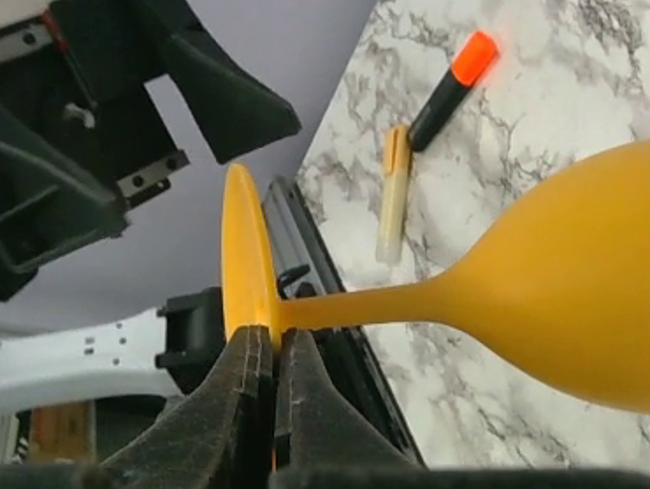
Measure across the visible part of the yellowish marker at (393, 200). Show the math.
Physical size: about 11.7 cm
Endpoints: (389, 264), (399, 126)
Size in pixels = sqrt((399 - 389)^2 + (264 - 126)^2) = 138 px
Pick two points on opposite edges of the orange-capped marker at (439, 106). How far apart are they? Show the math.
Physical size: about 10.6 cm
Endpoints: (410, 145), (491, 37)
Size in pixels = sqrt((491 - 410)^2 + (145 - 37)^2) = 135 px
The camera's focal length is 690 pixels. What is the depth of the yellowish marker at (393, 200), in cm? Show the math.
Distance = focal length * physical size / size in pixels = 690 * 11.7 / 138 = 58.5 cm
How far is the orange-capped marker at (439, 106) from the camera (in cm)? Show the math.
Distance = focal length * physical size / size in pixels = 690 * 10.6 / 135 = 54.2 cm
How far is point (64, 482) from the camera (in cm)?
3.3
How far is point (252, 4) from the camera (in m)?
0.730
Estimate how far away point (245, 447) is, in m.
0.084
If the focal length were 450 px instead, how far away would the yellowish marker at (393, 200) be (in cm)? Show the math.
Distance = focal length * physical size / size in pixels = 450 * 11.7 / 138 = 38.2 cm
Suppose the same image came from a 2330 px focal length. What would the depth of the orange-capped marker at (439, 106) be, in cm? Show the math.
Distance = focal length * physical size / size in pixels = 2330 * 10.6 / 135 = 182.9 cm
